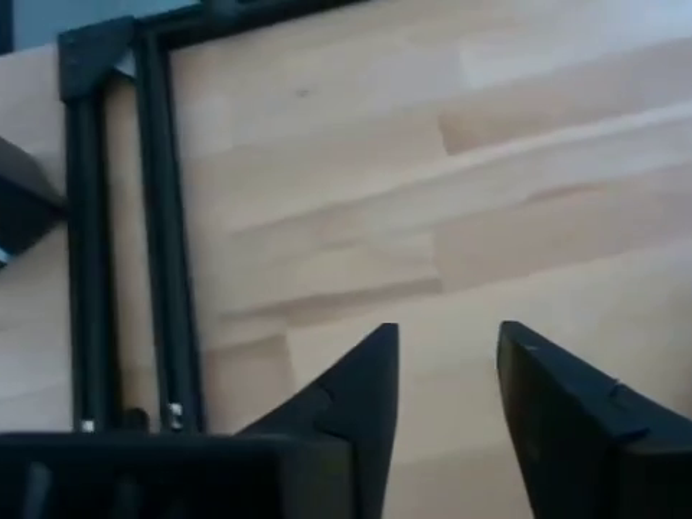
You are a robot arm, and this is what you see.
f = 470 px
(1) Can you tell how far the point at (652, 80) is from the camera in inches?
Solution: 12.3 inches
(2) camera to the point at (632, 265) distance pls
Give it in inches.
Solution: 11.1 inches
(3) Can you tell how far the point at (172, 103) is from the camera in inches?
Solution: 14.8 inches
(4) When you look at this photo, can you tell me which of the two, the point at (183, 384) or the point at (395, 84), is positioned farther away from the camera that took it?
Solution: the point at (395, 84)
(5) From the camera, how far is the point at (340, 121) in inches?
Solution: 13.6 inches
